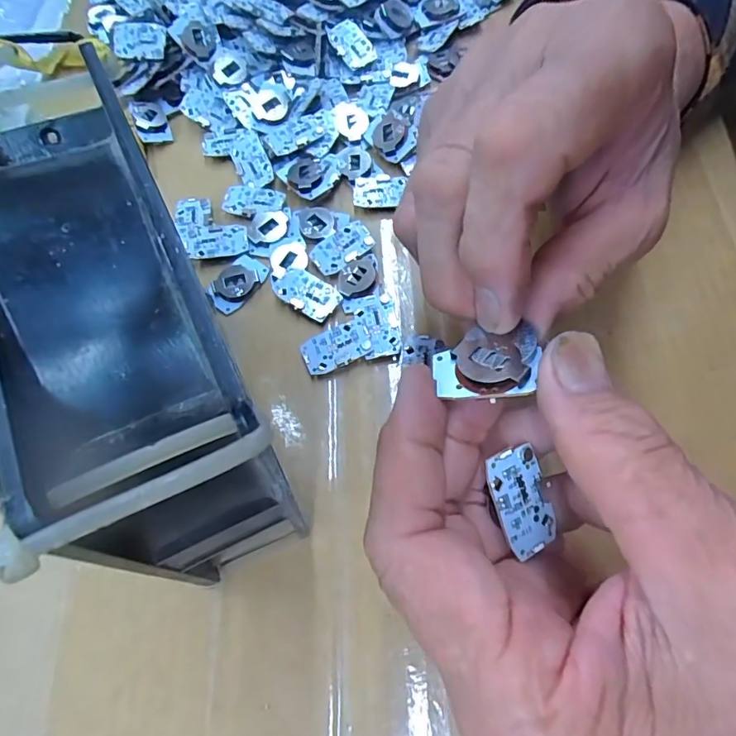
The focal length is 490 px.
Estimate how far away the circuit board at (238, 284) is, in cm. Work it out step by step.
Opposite edges: (257, 259), (215, 307)
True size ≈ 3.0 cm
Apparent size = √((257 - 215)² + (307 - 259)²) = 64 px
Distance from the camera = focal length × true size / apparent size = 490 × 3.0 / 64 = 23.0 cm
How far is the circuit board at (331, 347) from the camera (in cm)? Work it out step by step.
Opposite edges: (303, 361), (368, 331)
True size ≈ 3.0 cm
Apparent size = √((368 - 303)² + (361 - 331)²) = 72 px
Distance from the camera = focal length × true size / apparent size = 490 × 3.0 / 72 = 20.4 cm
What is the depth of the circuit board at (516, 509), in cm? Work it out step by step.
Opposite edges: (504, 450), (537, 554)
True size ≈ 3.0 cm
Apparent size = √((537 - 504)² + (554 - 450)²) = 109 px
Distance from the camera = focal length × true size / apparent size = 490 × 3.0 / 109 = 13.5 cm
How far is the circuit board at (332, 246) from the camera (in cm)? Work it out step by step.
Opposite edges: (301, 233), (370, 233)
True size ≈ 3.3 cm
Apparent size = 370 - 301 = 69 px
Distance from the camera = focal length × true size / apparent size = 490 × 3.3 / 69 = 23.4 cm
